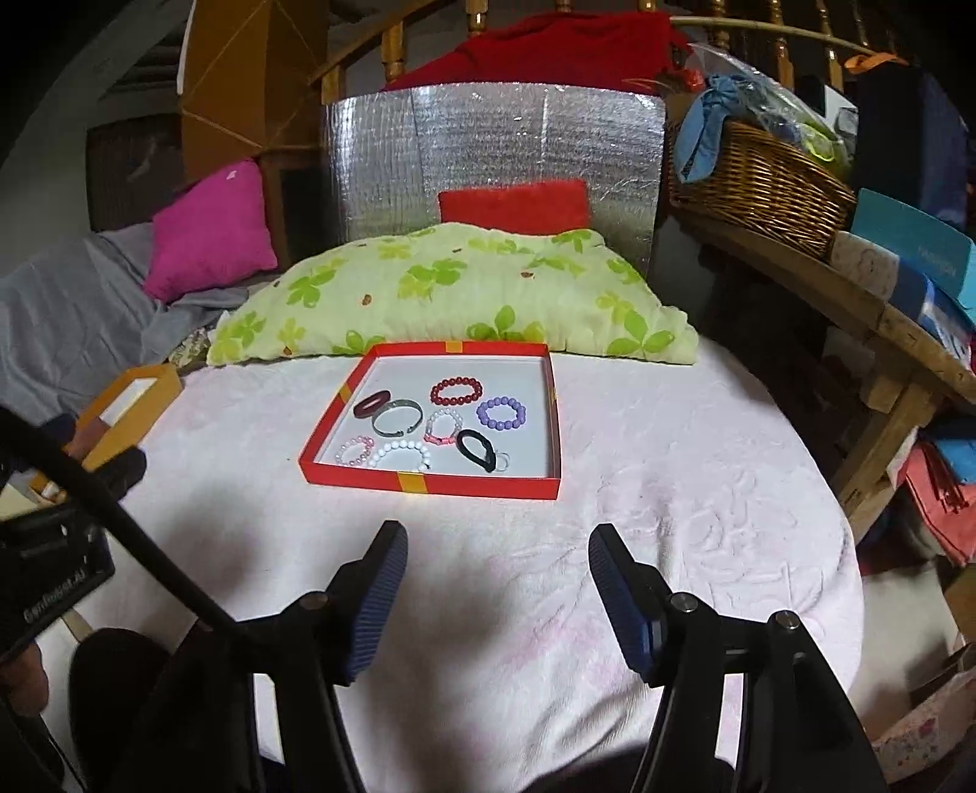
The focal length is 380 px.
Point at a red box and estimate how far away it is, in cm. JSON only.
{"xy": [316, 472], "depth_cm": 35.4}
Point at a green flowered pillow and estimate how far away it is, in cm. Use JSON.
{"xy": [449, 282], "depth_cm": 55.6}
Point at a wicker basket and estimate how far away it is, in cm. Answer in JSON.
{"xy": [767, 188], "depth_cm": 44.3}
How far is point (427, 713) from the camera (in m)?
0.205
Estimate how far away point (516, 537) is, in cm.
32.1
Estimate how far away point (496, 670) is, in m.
0.231
